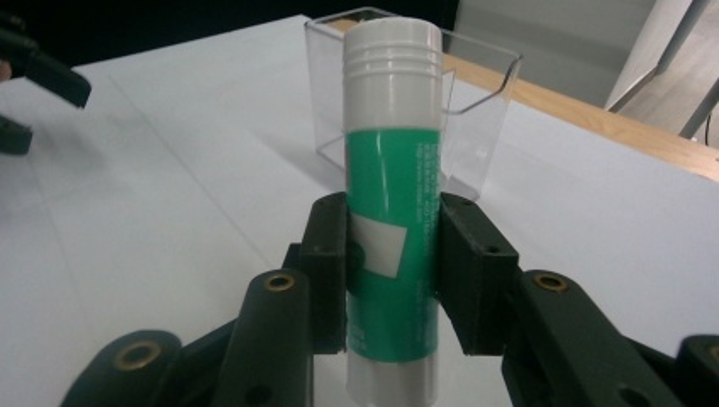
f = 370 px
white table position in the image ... (170, 170)
